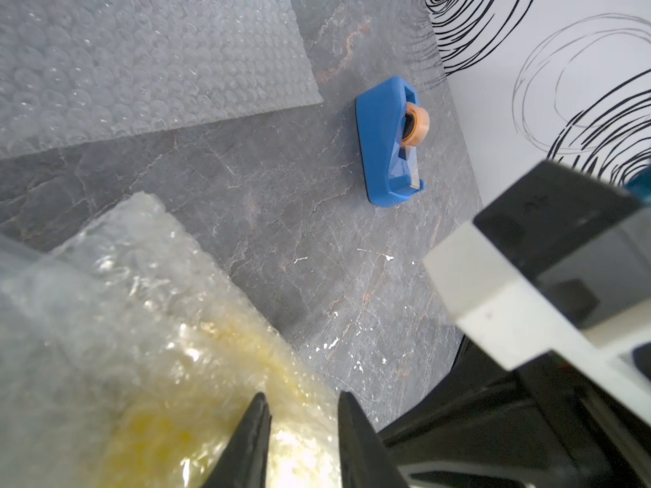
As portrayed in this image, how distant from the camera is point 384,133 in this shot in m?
0.29

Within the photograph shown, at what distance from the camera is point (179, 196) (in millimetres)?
151

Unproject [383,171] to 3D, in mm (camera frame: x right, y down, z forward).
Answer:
(57, -69, 287)

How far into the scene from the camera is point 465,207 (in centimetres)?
52.5

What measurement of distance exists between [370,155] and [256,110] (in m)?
0.14

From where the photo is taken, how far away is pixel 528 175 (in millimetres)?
94

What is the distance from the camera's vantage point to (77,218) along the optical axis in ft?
0.38

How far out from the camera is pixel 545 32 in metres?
0.52

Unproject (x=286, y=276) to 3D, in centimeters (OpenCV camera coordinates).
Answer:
(-3.0, 2.3, 20.1)

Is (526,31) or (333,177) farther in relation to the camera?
(526,31)

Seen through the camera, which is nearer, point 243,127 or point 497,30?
point 243,127

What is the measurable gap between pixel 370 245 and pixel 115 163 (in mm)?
223

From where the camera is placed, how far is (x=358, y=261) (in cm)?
26.8

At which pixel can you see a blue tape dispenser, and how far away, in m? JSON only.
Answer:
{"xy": [390, 139], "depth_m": 0.284}

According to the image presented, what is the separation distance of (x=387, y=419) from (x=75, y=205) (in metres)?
0.29

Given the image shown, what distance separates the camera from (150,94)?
0.15 m

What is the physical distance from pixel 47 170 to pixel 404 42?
47.1cm
